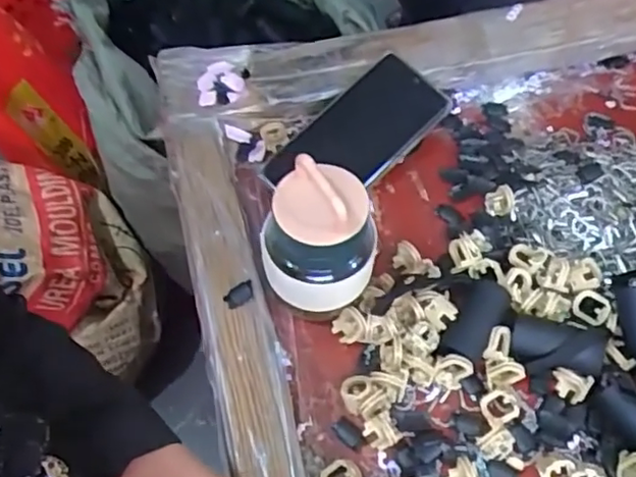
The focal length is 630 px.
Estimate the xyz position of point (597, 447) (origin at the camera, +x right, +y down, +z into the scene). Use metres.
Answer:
(0.188, 0.141, 0.423)

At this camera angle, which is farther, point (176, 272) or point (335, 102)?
point (176, 272)

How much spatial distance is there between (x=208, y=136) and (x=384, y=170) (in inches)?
6.07

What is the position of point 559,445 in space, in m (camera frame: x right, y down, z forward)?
(0.163, 0.140, 0.423)

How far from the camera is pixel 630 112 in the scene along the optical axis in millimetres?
582

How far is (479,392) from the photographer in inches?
17.43

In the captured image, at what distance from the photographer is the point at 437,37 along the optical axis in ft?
1.909

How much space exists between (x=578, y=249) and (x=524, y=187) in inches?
2.70

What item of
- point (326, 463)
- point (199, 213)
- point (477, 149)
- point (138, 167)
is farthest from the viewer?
point (138, 167)

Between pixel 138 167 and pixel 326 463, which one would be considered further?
pixel 138 167

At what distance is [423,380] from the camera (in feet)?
1.448

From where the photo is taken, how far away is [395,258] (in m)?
0.492

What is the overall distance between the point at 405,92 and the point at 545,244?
0.174 metres

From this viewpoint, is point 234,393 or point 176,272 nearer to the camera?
point 234,393

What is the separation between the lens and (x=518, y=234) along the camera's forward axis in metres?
0.492

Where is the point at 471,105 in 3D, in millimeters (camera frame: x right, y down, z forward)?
(142, -123, 579)

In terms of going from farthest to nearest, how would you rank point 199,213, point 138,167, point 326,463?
point 138,167
point 199,213
point 326,463

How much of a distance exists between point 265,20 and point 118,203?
358mm

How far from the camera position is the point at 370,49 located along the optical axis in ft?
1.887

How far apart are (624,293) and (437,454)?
0.553 feet

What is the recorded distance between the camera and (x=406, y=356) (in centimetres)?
44.0

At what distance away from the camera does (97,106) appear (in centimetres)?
80.7

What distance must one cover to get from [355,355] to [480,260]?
11.9 cm
